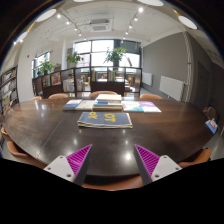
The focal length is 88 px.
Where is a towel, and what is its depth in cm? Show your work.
Location: (104, 119)
Edges: (78, 120), (130, 120)
Size in the image = 130 − 78 = 52 px
Actual size ≈ 36.3 cm
Depth = focal length × actual size / size in the image = 88 × 36.3 / 52 = 61.4 cm
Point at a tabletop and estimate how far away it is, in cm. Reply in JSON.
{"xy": [50, 130], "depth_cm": 48.1}
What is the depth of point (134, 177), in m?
0.275
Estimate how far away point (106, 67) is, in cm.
170.7
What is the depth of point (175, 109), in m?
0.844
